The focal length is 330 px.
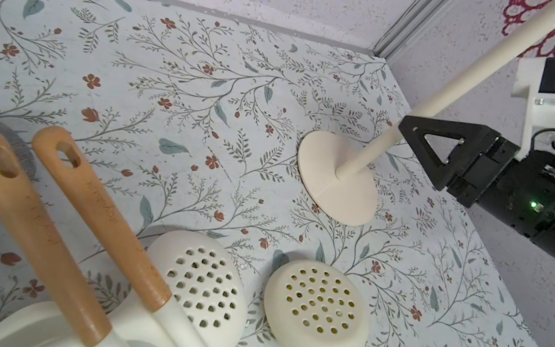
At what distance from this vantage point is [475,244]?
1.839ft

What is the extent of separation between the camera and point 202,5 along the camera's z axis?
0.50m

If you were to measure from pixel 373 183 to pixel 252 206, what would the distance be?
213 millimetres

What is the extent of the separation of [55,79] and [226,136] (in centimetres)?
17.4

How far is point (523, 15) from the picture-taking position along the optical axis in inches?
23.59

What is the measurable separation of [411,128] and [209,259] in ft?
0.78

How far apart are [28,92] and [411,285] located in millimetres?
469

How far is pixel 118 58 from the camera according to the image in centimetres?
35.7

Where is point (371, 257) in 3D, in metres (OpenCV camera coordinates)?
(0.117, 0.100, 0.418)

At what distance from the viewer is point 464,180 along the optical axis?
0.32 m

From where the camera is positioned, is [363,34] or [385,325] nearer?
[385,325]

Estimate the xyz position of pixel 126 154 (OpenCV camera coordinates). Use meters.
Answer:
(-0.145, -0.016, 0.309)

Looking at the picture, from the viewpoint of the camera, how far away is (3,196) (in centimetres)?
14.4

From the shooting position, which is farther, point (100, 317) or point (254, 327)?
point (254, 327)

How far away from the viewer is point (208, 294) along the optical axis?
25.3 centimetres

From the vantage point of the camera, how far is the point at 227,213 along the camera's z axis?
13.27 inches

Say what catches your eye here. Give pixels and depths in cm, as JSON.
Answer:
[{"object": "perforated cream heads", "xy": [313, 305], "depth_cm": 29.5}]

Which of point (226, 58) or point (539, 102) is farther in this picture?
point (226, 58)
